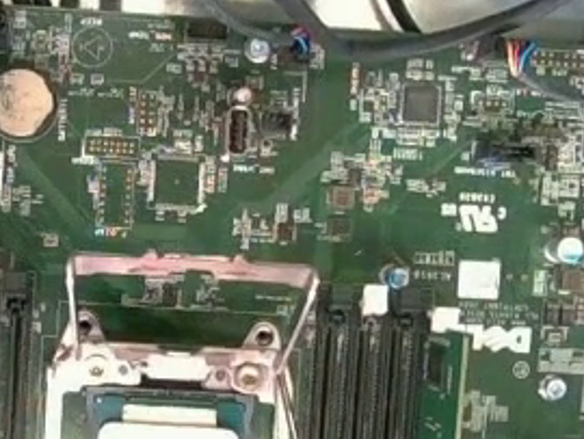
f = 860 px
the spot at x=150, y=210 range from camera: 10 in
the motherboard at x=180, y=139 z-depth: 10 in
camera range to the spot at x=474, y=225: 11 in
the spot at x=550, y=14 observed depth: 12 in
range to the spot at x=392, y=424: 11 in
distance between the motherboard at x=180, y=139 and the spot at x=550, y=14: 5 in
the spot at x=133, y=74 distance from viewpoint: 10 in
